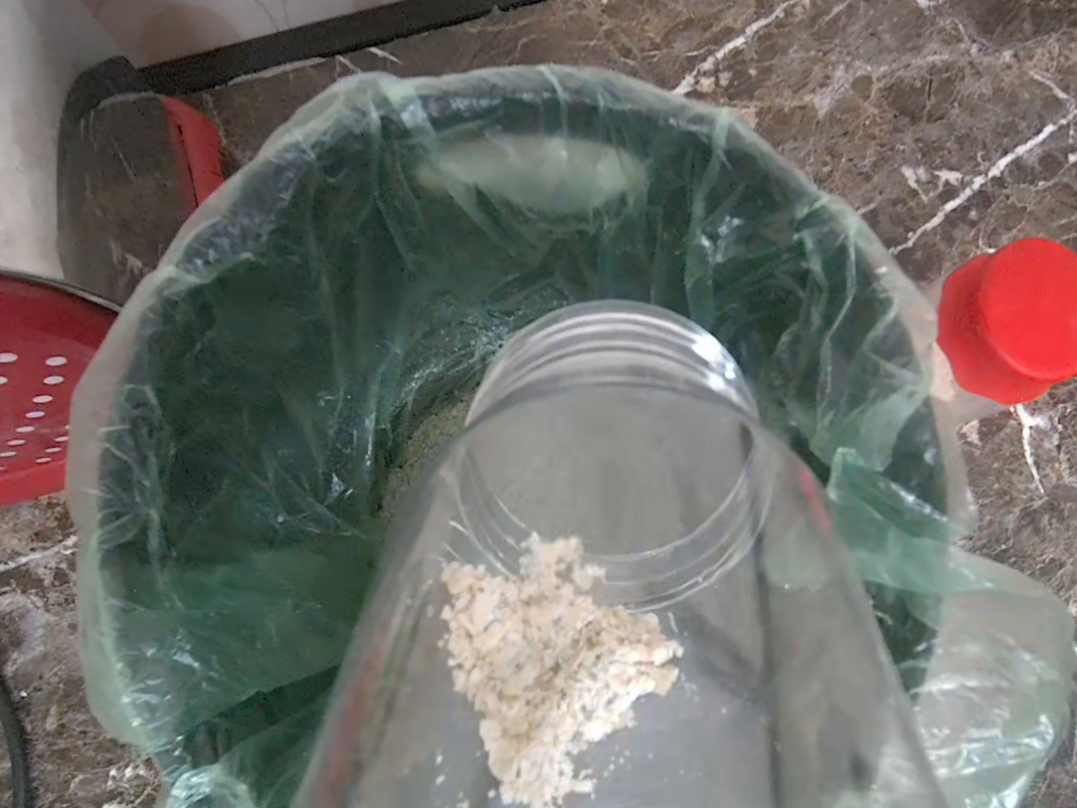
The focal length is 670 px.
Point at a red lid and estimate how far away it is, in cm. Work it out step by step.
Location: (1022, 304)
Edge pixels: (990, 253), (1052, 385)
Apparent size = sqrt((1052 - 990)^2 + (385 - 253)^2) = 146 px
Physical size ≈ 6.3 cm
Distance from the camera = focal length * physical size / apparent size = 670 * 6.3 / 146 = 28.9 cm
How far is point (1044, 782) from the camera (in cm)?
42.3
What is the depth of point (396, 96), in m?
0.155
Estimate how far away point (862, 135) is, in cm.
45.2
